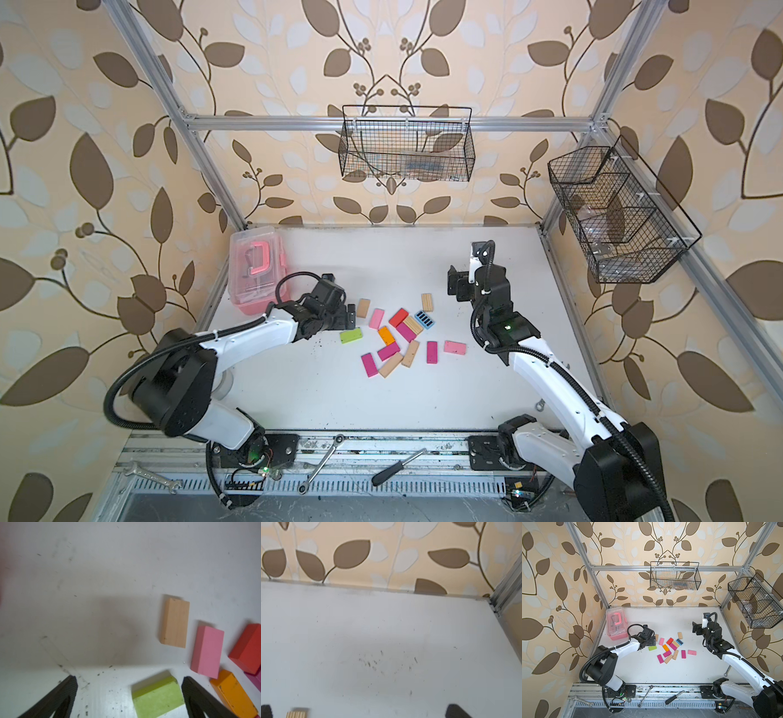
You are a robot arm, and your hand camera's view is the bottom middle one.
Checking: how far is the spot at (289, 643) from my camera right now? about 382 mm
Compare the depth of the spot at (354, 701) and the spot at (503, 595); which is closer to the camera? the spot at (354, 701)
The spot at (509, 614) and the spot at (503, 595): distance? about 49 mm
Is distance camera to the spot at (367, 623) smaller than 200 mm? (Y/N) N
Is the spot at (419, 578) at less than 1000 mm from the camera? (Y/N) Y
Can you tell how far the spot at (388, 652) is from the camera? about 423 mm
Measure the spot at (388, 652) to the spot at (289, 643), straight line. about 222 mm
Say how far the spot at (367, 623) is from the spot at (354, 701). about 180 mm
